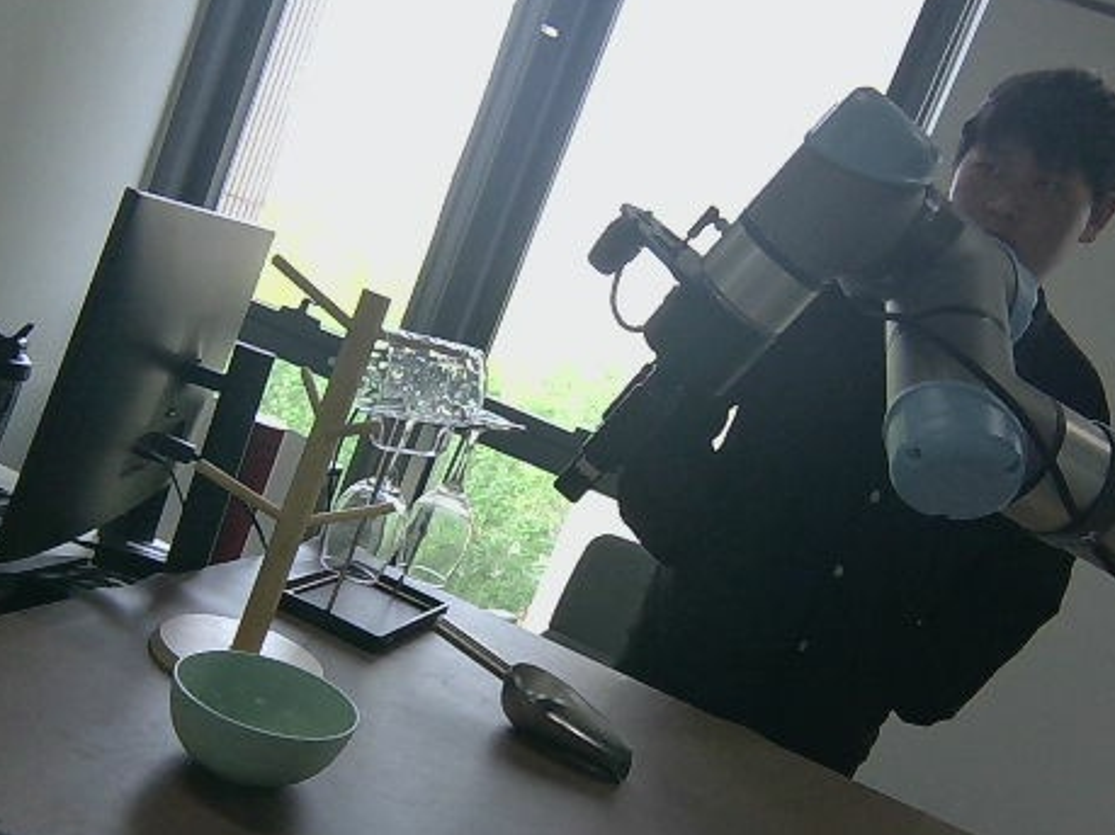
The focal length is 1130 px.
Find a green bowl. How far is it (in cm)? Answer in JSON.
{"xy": [256, 736], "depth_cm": 73.3}
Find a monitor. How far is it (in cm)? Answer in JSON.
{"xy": [178, 268], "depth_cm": 102.2}
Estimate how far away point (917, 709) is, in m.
1.39
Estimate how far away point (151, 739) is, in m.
0.79
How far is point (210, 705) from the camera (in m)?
0.81
